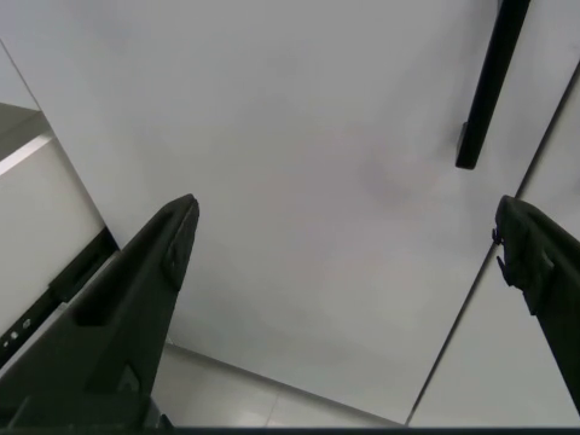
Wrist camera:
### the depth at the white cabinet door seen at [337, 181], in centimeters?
25.7

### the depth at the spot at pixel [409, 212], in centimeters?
25.1

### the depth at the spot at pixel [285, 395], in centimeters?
67.4

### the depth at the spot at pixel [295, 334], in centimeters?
44.6

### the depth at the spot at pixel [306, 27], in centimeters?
19.1

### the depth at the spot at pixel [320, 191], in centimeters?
26.9

